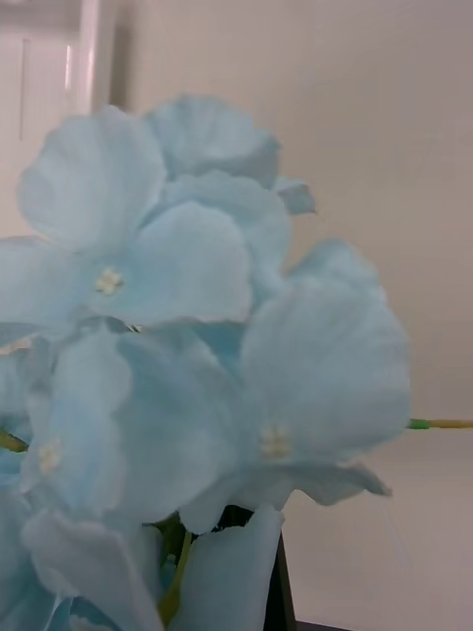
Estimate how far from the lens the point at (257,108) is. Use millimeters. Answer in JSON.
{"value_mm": 294}
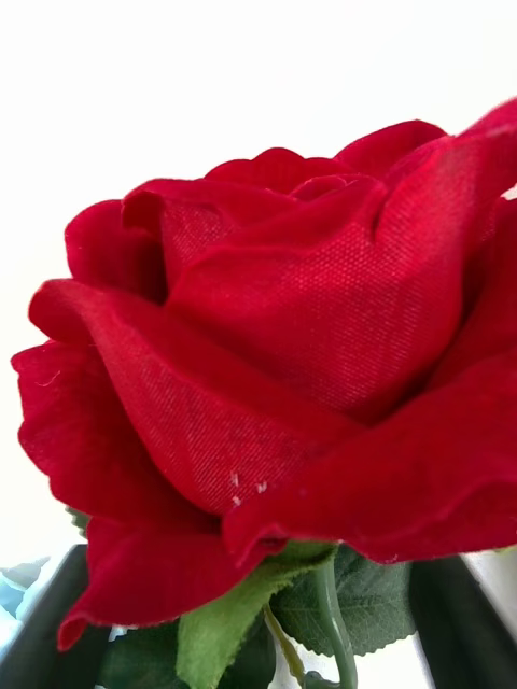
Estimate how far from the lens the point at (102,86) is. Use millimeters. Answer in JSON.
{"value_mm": 94}
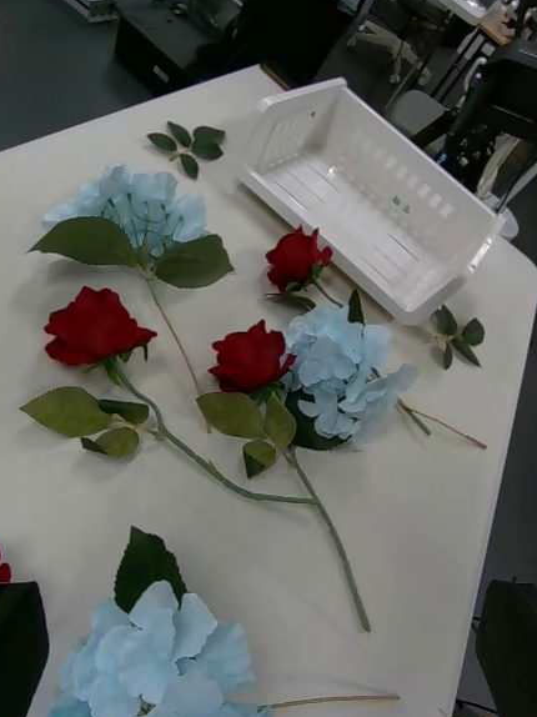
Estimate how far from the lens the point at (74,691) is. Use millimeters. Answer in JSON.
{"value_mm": 302}
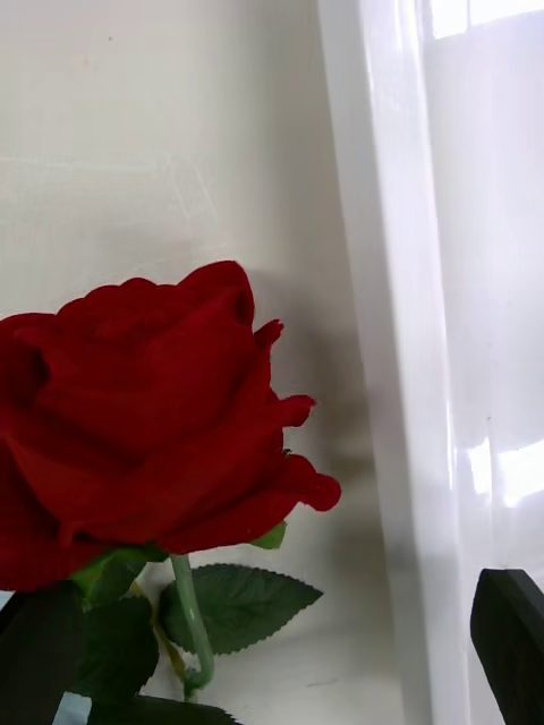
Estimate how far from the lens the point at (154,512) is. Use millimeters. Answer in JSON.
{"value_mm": 92}
